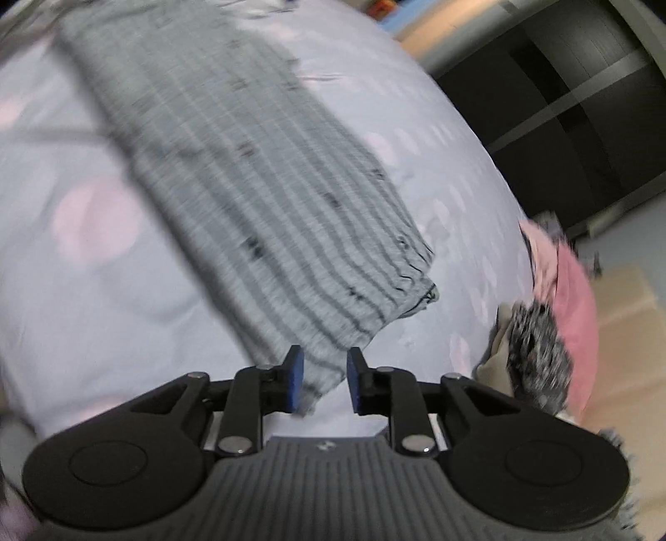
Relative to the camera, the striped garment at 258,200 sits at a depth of 26.6 cm.
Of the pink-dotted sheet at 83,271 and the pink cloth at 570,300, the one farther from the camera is the pink cloth.
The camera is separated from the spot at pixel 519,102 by 166.4 cm.
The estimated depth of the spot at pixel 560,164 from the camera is 167.7 cm.
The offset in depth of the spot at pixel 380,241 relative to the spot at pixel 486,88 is -141.4 cm.
